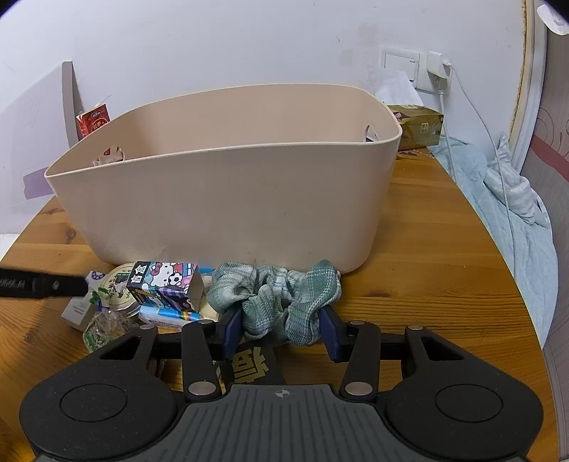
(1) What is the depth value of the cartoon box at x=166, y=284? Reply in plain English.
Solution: I'd say 16cm.
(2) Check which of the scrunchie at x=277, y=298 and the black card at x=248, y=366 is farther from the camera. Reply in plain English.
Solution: It would be the scrunchie.
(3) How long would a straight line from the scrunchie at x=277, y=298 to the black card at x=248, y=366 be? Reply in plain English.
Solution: It's about 4cm.
